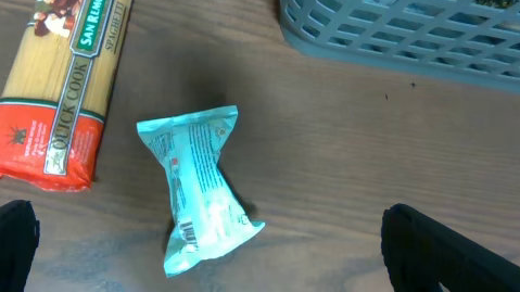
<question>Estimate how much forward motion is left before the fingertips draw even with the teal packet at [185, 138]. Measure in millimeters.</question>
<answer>165 millimeters.</answer>
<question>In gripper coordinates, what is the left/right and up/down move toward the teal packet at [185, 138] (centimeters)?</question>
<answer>1.9 centimeters left, 7.9 centimeters down.</answer>
